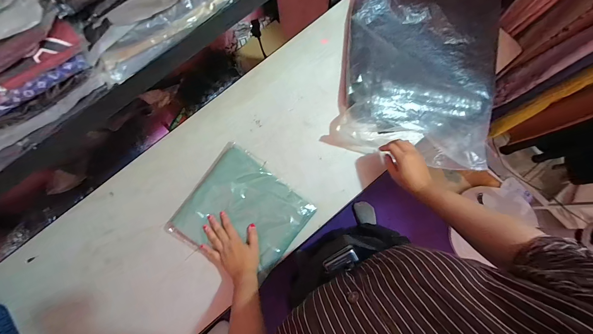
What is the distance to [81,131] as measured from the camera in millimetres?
971

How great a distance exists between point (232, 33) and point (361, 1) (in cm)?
69.6

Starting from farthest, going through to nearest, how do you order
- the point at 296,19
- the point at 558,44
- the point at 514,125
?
the point at 296,19 > the point at 514,125 > the point at 558,44

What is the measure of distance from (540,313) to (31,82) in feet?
2.464

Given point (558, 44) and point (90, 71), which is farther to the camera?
point (558, 44)

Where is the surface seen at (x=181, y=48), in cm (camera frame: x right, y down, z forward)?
(-48.6, -49.8, 108.7)

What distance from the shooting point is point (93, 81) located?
18.88 inches

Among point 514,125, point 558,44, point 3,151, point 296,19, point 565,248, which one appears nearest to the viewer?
point 565,248

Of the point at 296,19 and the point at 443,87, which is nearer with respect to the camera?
the point at 443,87

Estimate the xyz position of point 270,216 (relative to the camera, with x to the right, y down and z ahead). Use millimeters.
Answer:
(-64, 121, 626)

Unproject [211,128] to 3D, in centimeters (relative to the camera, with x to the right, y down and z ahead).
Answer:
(-23.5, -10.6, 71.1)

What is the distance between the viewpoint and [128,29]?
1.507 ft

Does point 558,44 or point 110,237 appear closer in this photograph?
point 110,237

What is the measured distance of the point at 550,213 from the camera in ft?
3.938

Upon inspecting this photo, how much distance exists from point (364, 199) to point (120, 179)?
1.034 metres

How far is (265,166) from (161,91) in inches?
28.49

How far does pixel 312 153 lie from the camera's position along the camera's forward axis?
2.222 ft

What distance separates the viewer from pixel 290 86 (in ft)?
2.320

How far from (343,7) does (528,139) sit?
0.919 m

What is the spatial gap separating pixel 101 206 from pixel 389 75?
819mm

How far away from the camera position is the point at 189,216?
24.81 inches

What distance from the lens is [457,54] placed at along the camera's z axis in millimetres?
698

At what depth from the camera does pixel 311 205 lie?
0.636m
